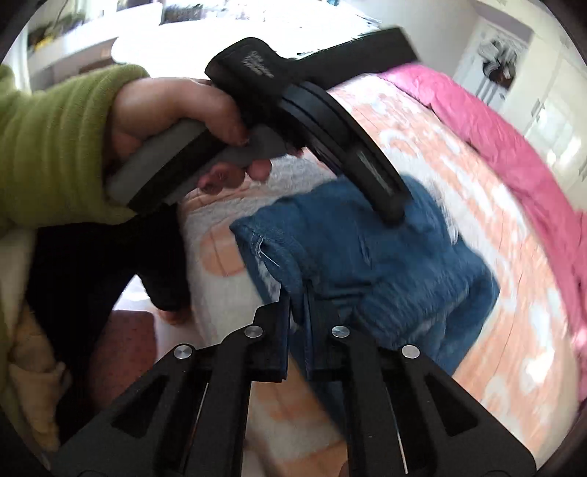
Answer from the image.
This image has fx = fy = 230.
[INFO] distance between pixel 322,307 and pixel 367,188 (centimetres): 6.2
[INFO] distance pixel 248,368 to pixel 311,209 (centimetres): 11.7
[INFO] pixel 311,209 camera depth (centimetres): 15.9
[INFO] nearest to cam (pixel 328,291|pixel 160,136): pixel 160,136
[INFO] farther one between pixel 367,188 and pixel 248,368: pixel 367,188
